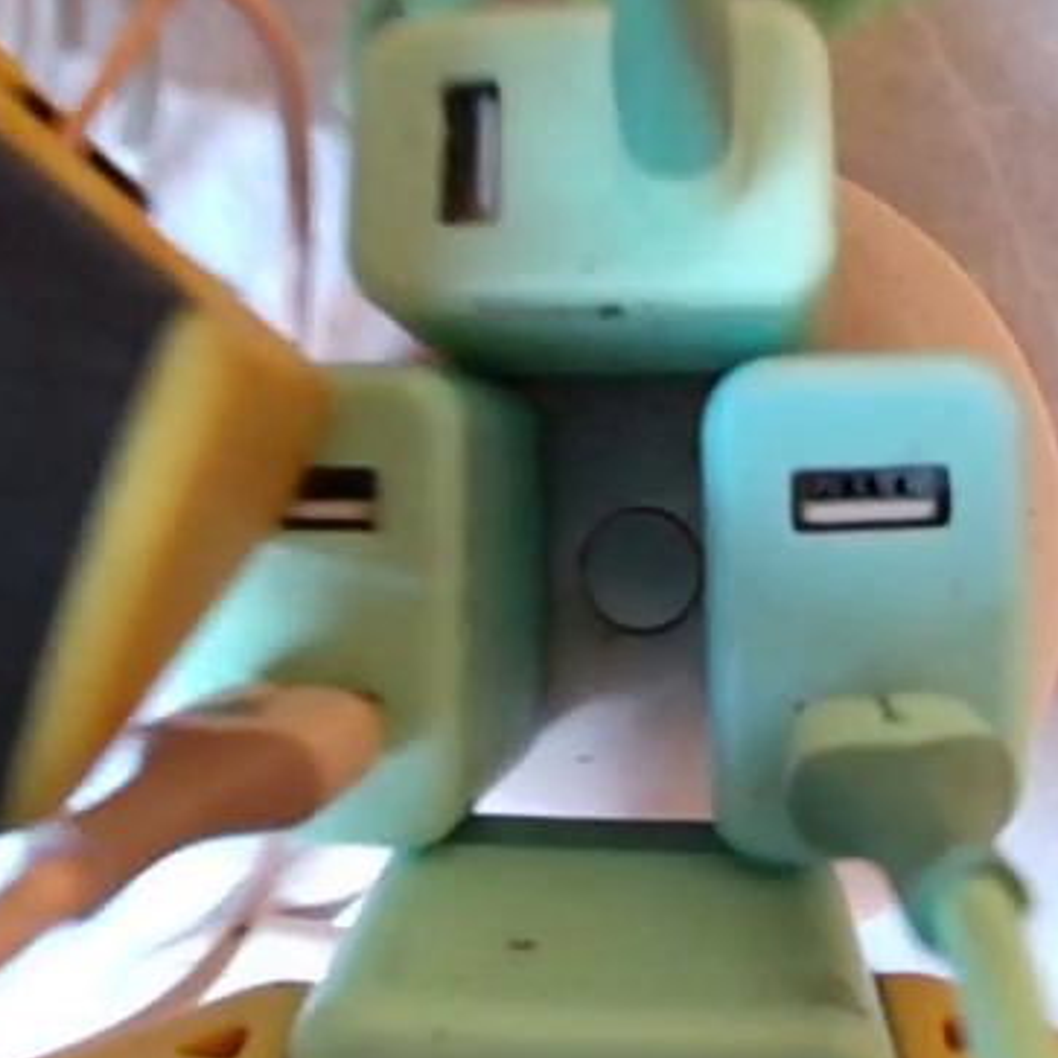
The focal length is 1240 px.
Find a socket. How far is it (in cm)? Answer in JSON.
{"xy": [864, 616], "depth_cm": 8.8}
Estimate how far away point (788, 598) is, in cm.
8.8
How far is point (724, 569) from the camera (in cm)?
9.0
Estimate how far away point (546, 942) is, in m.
0.077
